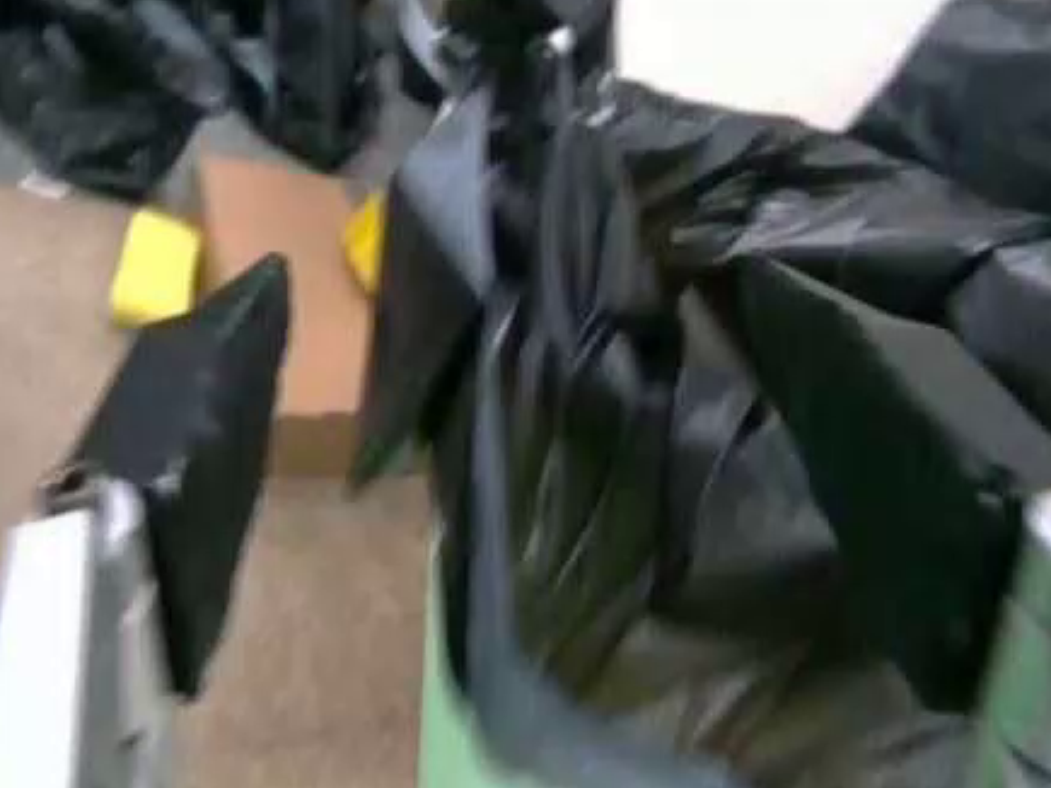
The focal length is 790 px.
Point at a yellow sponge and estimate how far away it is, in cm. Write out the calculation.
Pixel: (160, 255)
Edges: (120, 262), (195, 281)
Size in pixels = √((195 − 120)² + (281 − 262)²) = 77 px
True size ≈ 6.7 cm
Depth = focal length × true size / size in pixels = 790 × 6.7 / 77 = 68.7 cm
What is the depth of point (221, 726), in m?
0.540
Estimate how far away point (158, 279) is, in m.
0.717
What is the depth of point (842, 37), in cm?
55.0
